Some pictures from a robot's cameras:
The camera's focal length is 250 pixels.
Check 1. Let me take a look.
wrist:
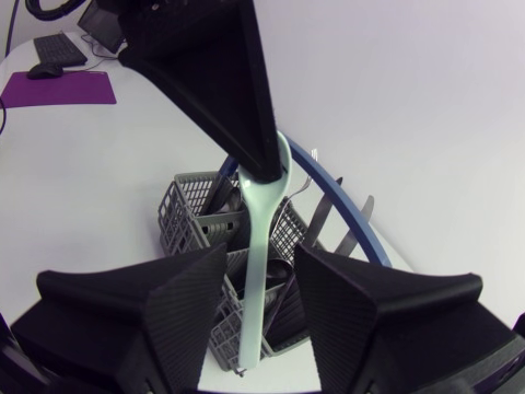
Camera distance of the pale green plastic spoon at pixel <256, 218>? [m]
Around 0.111 m.
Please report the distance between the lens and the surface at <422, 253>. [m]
Close to 0.613 m.
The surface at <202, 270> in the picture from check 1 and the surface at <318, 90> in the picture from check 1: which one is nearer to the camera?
the surface at <202, 270> in the picture from check 1
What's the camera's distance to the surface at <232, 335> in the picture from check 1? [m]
The surface at <232, 335> in the picture from check 1 sits about 0.206 m away.
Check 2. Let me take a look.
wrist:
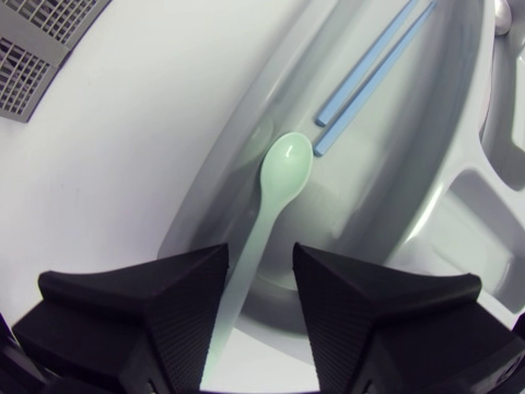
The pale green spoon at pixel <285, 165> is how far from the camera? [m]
I'd say 0.111 m.
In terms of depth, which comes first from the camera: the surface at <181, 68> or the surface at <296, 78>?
The surface at <296, 78> is closer.
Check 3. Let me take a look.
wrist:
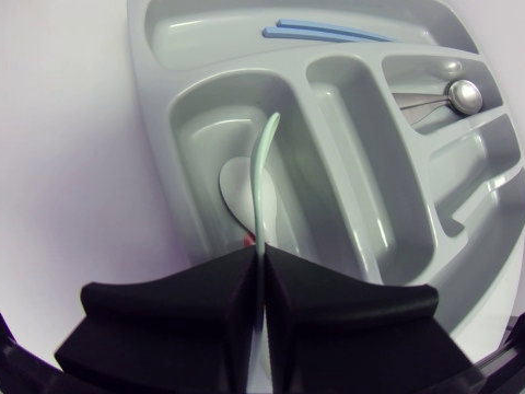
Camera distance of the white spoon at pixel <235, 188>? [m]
Approximately 0.124 m.
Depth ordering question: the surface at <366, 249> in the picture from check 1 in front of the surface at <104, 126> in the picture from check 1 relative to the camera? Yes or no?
yes
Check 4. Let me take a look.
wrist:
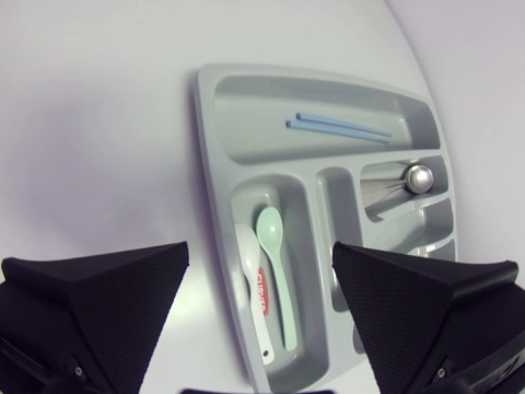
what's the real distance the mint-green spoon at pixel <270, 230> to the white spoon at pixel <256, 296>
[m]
Close to 0.056 m.
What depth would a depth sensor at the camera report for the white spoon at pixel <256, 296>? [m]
Close to 0.191 m.
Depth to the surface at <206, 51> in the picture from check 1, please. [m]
Looks like 0.078 m.
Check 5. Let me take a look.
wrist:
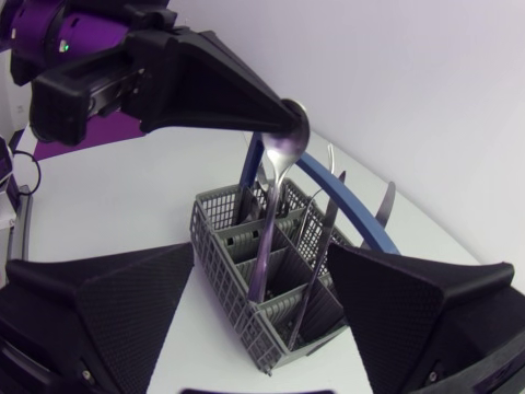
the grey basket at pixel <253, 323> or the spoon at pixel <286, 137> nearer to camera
Pretty sure it's the spoon.
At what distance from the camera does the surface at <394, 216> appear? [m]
Approximately 0.560 m.
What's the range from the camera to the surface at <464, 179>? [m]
Depth: 0.499 m.
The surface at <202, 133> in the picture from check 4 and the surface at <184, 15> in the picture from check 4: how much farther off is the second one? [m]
The gap is 0.030 m.
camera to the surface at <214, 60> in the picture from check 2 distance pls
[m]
Looks like 0.134 m.
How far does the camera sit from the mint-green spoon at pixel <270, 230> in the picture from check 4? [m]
The mint-green spoon at pixel <270, 230> in the picture from check 4 sits about 0.198 m away.
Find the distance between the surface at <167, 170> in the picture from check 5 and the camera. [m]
That's 0.528 m.
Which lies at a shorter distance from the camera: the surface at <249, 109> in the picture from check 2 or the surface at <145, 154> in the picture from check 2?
It looks like the surface at <249, 109> in the picture from check 2 is nearer.
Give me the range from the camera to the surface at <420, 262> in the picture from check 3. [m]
Maybe 0.119 m.
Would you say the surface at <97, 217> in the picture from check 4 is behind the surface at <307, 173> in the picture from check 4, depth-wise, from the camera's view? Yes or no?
no
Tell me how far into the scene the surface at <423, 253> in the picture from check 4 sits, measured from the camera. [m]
0.280 m from the camera.
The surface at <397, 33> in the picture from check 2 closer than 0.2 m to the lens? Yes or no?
yes
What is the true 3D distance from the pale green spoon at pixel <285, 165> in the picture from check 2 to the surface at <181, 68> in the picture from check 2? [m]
Just about 0.093 m.
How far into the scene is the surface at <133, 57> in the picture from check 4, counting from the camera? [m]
I'd estimate 0.165 m.
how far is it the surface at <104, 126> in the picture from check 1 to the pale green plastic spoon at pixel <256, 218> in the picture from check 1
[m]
Straight line: 0.511 m.
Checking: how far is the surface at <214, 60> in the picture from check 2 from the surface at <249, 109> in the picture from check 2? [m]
It's about 0.067 m.
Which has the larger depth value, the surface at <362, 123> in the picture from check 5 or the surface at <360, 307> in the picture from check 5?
The surface at <362, 123> in the picture from check 5 is deeper.
